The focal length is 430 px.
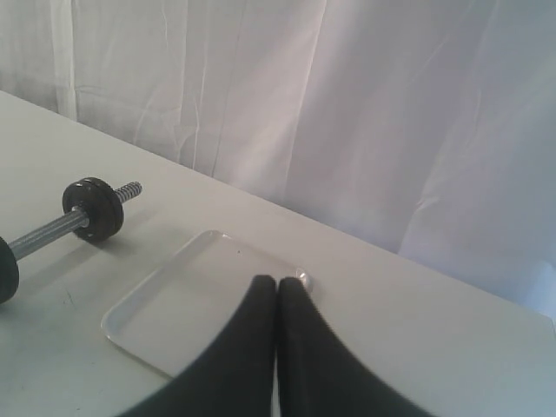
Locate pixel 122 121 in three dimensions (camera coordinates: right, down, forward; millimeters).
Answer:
(-326, -142, 906)

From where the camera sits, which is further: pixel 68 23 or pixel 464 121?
pixel 68 23

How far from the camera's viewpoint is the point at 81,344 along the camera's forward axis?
0.488 m

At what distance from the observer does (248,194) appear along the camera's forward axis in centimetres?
81.8

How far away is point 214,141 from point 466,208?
46.0cm

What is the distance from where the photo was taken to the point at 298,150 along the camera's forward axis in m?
0.754

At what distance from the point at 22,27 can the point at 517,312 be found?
42.79 inches

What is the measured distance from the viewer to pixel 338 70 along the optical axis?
26.24 inches

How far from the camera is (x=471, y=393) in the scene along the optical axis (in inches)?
20.17

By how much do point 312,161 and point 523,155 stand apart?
1.043 ft

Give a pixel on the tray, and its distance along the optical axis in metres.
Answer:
(175, 304), 0.551 metres

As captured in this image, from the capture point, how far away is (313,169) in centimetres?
75.5

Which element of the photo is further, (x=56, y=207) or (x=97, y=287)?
(x=56, y=207)

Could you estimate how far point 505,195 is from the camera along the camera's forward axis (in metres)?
0.637

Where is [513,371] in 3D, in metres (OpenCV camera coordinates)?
(0.303, 0.234, 0.553)

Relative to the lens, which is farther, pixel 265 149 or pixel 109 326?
pixel 265 149

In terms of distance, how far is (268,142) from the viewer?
0.774 meters

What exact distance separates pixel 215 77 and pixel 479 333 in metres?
0.585
